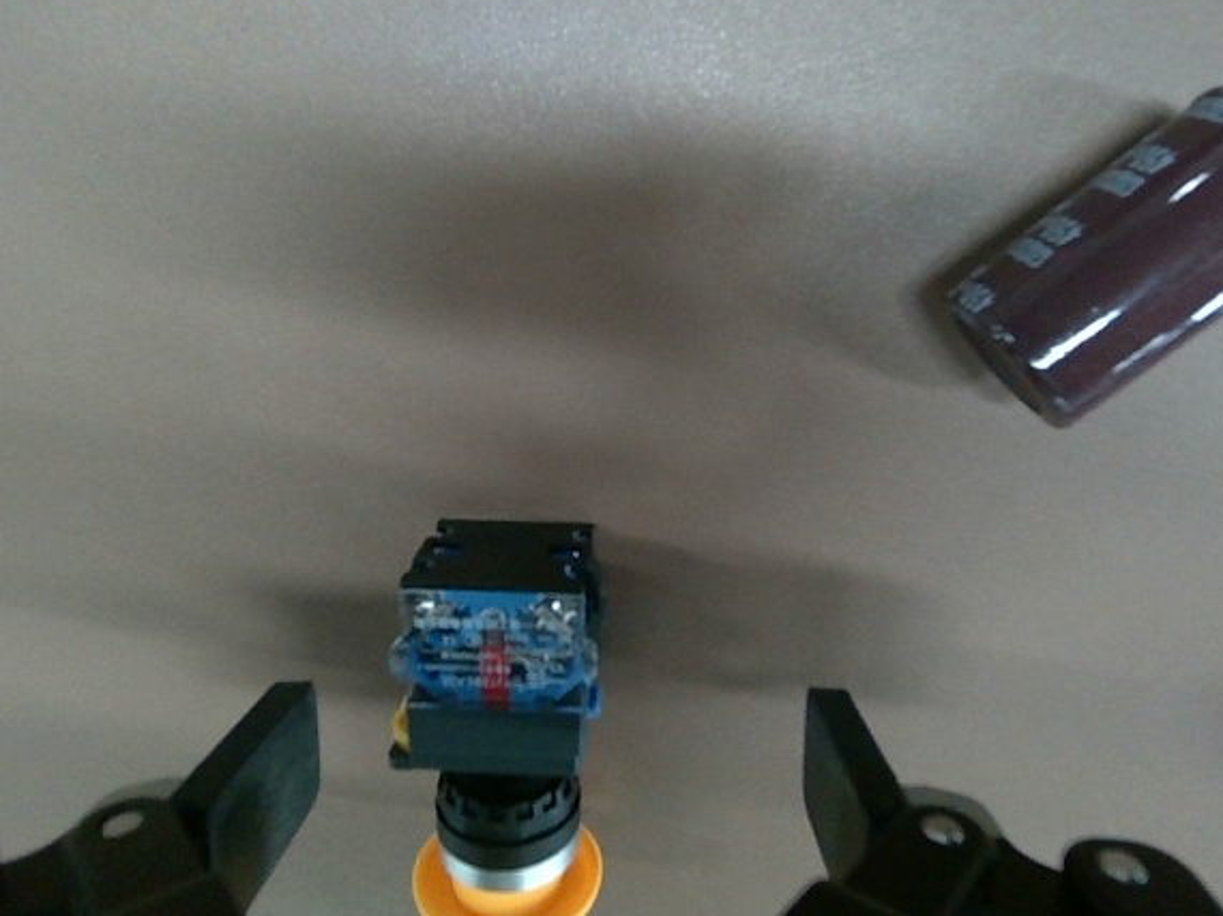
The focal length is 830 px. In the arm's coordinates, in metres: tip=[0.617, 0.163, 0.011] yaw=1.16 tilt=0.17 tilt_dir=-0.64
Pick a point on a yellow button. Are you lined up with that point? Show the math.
Yellow button: at (494, 715)
Spot straight below the gripper: (568, 706)
Offset right in the picture ≈ -0.011 m
Offset up in the picture ≈ 0.008 m
Picture right, in the arm's axes = (cos(yaw), sin(yaw)) = (cos(1.16), sin(1.16)) = (0.399, 0.917)
Picture up, in the arm's axes = (-sin(yaw), cos(yaw)) = (-0.917, 0.399)
Move = offset right * picture right + offset up * picture up = -0.011 * (0.399, 0.917) + 0.008 * (-0.917, 0.399) = (-0.012, -0.007) m
Target = tip + move = (0.617, 0.163) + (-0.012, -0.007) = (0.605, 0.156) m
Length of the move = sqrt((-0.012)^2 + (-0.007)^2) = 0.014 m
Lined up (within 0.02 m)? 0.014 < 0.02, so yes
